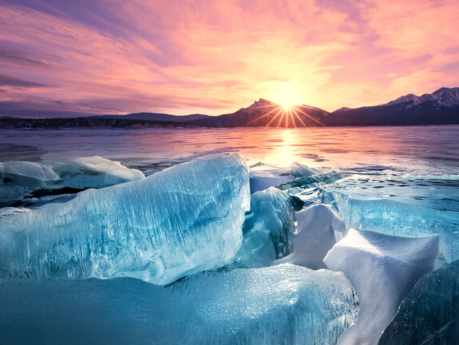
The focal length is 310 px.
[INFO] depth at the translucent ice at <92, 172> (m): 2.31
